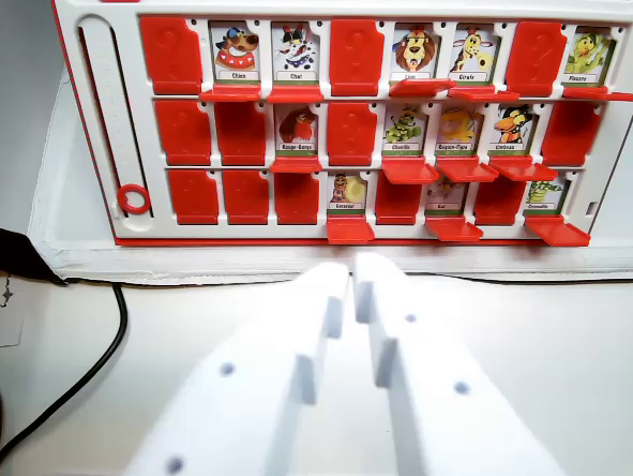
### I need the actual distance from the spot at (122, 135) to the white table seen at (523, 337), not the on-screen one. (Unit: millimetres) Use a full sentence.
The straight-line distance between the spot at (122, 135) and the white table seen at (523, 337) is 284 millimeters.

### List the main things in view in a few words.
game board, animal cards, black cable, white gripper

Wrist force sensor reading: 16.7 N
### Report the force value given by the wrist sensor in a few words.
16.7 N

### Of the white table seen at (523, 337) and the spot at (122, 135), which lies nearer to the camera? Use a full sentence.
Weighing the white table seen at (523, 337) against the spot at (122, 135) for camera distance, the nearer is the spot at (122, 135).

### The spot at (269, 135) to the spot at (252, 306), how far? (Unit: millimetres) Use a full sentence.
Going straight from the spot at (269, 135) to the spot at (252, 306) covers 115 millimeters.

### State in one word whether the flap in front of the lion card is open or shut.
open

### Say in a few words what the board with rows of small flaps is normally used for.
playing a guessing game

